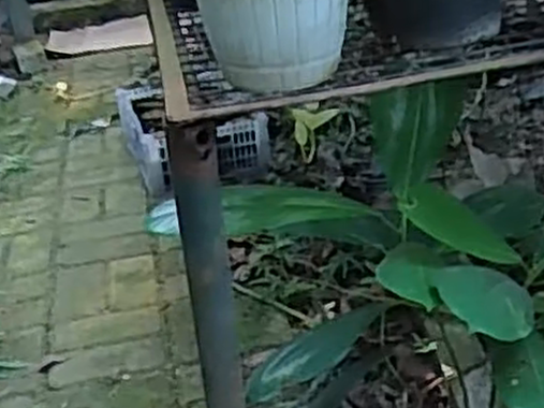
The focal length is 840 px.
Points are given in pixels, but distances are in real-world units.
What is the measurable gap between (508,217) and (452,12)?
0.382 metres

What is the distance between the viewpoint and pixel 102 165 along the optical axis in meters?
2.232

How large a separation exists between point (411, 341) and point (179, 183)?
67.5 centimetres

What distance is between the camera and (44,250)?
1806 millimetres

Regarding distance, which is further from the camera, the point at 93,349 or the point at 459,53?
the point at 93,349

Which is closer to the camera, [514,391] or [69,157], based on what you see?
[514,391]

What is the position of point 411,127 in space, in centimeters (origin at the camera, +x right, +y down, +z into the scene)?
(18.2, -10.0, 109.4)

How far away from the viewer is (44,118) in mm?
2546

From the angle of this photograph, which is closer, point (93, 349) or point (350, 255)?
point (93, 349)

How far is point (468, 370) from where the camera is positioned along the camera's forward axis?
1148 mm

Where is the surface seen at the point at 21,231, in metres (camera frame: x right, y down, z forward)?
(-0.562, 0.062, 1.912)

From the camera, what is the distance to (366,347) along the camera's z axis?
1.364 meters

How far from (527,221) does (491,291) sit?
0.346 m

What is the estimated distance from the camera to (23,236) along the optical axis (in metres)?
1.879

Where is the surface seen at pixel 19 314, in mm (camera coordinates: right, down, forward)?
(-474, 207, 1594)

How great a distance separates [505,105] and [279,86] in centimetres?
154.4

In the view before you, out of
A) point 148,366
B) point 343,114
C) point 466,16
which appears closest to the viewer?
point 466,16

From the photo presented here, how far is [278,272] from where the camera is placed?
5.232 ft

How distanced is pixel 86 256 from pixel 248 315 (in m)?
0.473

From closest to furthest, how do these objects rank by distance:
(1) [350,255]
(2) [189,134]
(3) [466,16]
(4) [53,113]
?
(2) [189,134] < (3) [466,16] < (1) [350,255] < (4) [53,113]

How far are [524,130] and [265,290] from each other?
922 mm

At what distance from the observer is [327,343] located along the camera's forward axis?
1.027m

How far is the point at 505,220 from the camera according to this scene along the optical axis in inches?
44.95
